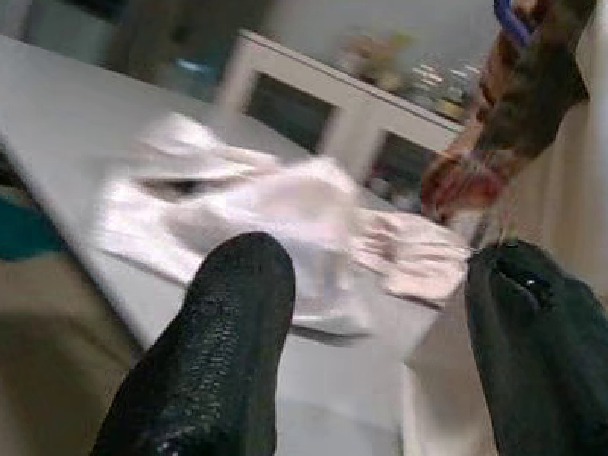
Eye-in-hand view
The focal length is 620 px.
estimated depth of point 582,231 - 23 centimetres
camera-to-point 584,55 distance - 22 centimetres
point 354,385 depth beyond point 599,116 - 19 centimetres
